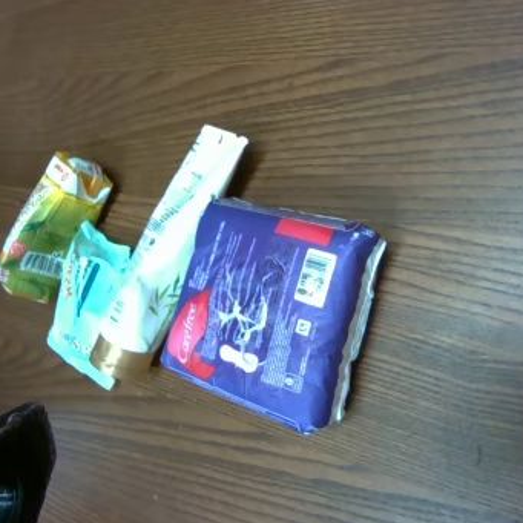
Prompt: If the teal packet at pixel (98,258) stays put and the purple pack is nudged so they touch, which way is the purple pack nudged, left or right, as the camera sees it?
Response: left

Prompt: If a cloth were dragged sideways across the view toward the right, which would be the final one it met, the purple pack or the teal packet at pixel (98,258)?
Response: the purple pack

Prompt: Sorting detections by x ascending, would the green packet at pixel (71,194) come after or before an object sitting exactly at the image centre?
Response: before

